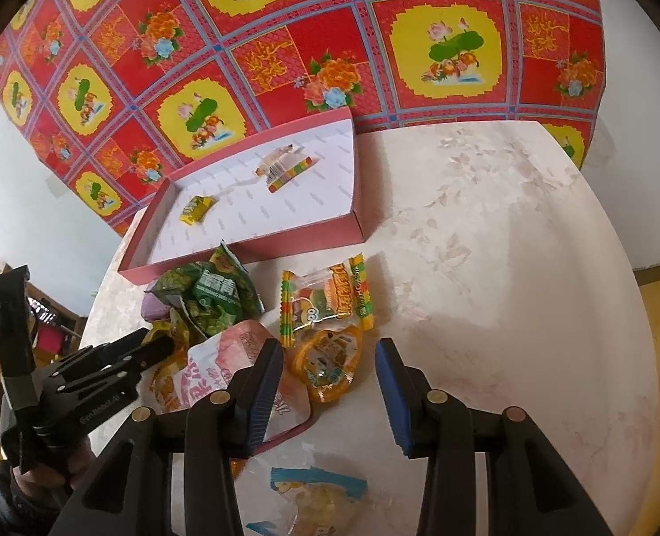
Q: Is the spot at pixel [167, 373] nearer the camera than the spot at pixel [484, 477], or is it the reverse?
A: spot at pixel [484, 477]
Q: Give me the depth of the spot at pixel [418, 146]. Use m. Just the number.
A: 0.239
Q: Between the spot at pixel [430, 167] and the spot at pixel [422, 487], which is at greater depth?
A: spot at pixel [430, 167]
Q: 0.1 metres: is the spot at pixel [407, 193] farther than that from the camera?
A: Yes.
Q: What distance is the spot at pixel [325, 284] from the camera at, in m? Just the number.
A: 0.162
